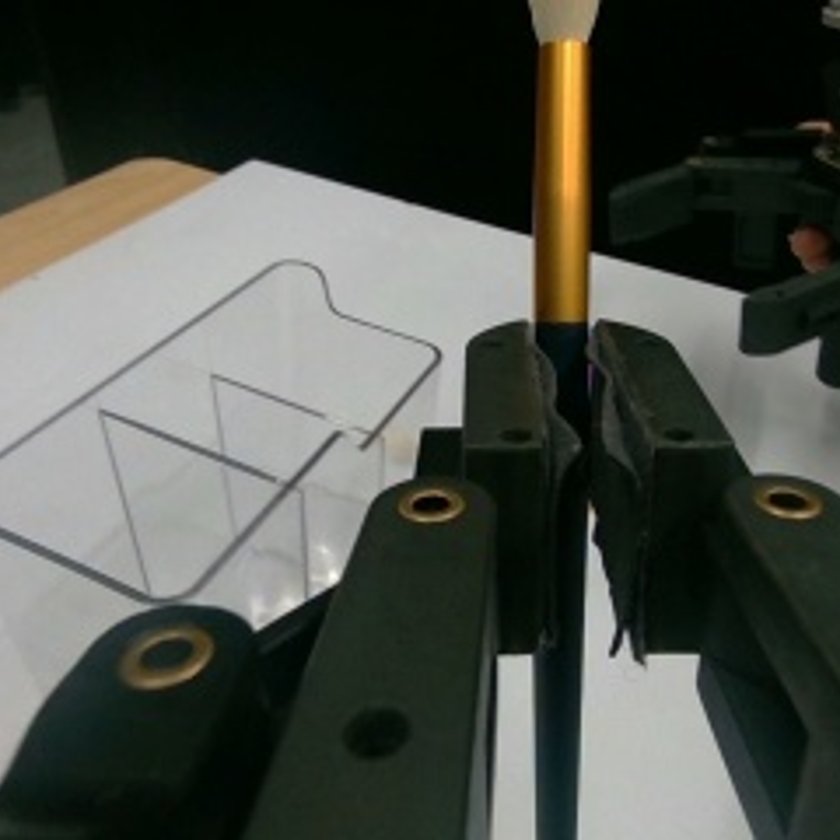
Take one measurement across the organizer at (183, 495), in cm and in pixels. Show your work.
True size ≈ 13.6 cm
Edges: (9, 623), (423, 341)
Size in the image = √((423 - 9)² + (623 - 341)²) = 501 px
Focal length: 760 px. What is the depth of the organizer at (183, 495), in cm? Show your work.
Distance from the camera = focal length · true size / size in the image = 760 · 13.6 / 501 = 20.6 cm
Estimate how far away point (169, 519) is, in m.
0.20
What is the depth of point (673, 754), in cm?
24.4
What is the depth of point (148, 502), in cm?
20.2
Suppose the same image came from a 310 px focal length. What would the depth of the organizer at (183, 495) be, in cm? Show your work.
Distance from the camera = focal length · true size / size in the image = 310 · 13.6 / 501 = 8.4 cm
